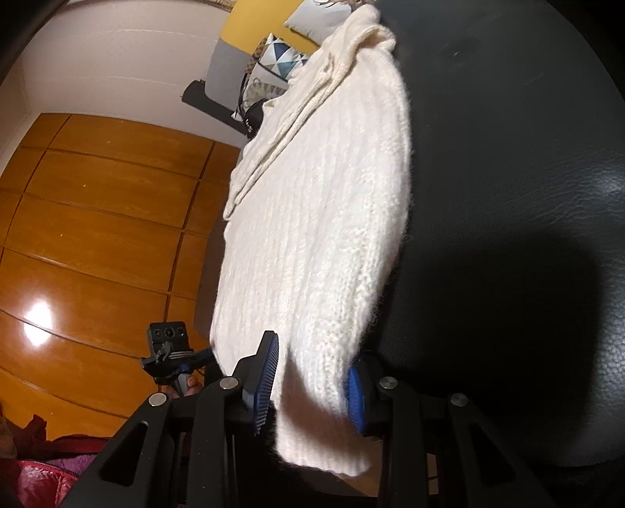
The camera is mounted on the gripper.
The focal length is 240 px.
* **the spot at pixel (153,222) distance to camera:** 1175 millimeters
* **the spot at pixel (318,347) vs the spot at pixel (133,254) nearer:** the spot at pixel (318,347)
* **the spot at pixel (395,414) camera distance:** 60 millimeters
* **depth order the spot at pixel (141,343) vs the spot at pixel (326,397) - farther:** the spot at pixel (141,343)
